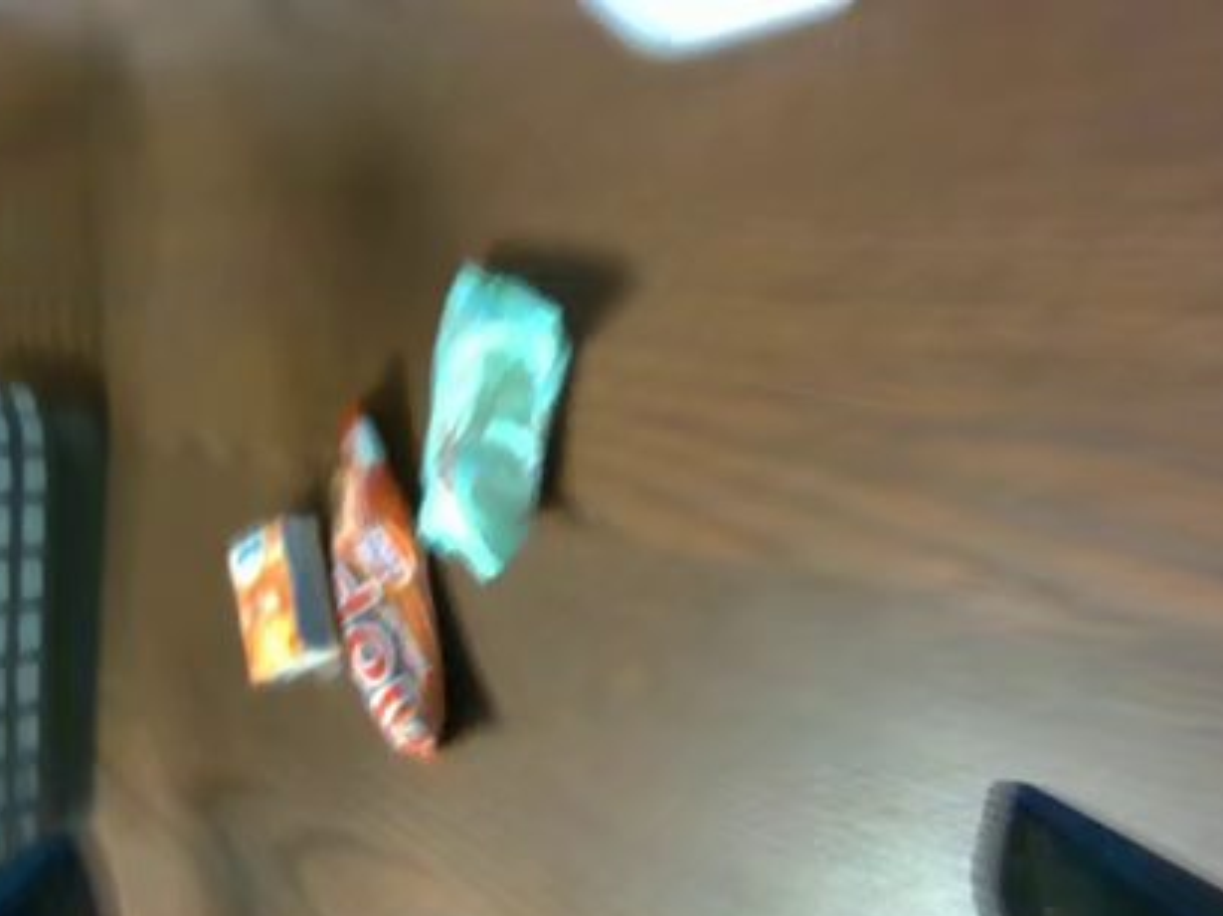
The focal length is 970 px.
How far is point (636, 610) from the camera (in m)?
0.375
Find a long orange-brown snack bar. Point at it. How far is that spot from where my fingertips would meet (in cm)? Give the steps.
Where the fingertips would meet: at (517, 888), depth ≈ 9.5 cm
Long orange-brown snack bar: at (386, 610), depth ≈ 43.9 cm
Forward = object depth - fingertip depth = 43.9 - 9.5 = 34.4 cm
Right of the fingertips ≈ -6.0 cm
Down from the fingertips ≈ 0.0 cm
Distance = sqrt(forward^2 + right^2 + down^2) = sqrt(34.4^2 + (-6.0)^2 + 0.0^2) = 34.9 cm
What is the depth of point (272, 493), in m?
0.537
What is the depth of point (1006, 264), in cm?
28.2
